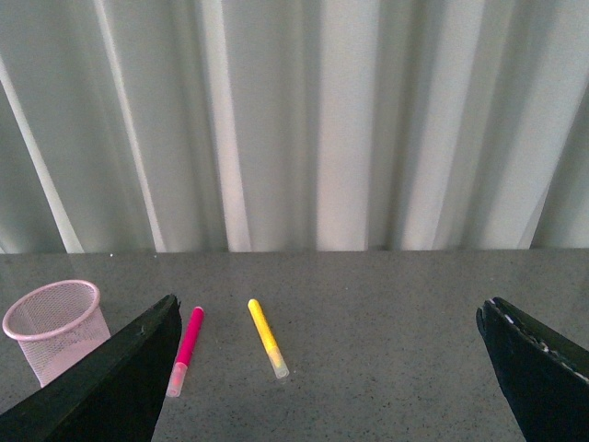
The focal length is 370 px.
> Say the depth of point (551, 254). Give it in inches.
The depth of point (551, 254) is 24.8 in.
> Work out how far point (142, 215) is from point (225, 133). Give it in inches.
In the real scene, point (142, 215) and point (225, 133) are separated by 9.6 in, point to point.
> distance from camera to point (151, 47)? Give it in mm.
Point (151, 47) sits 505 mm from the camera.
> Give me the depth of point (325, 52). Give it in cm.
From where the picture was taken, point (325, 52) is about 51.2 cm away.
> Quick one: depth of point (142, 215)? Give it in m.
From where the picture was taken, point (142, 215) is about 0.676 m away.
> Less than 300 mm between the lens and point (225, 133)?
no
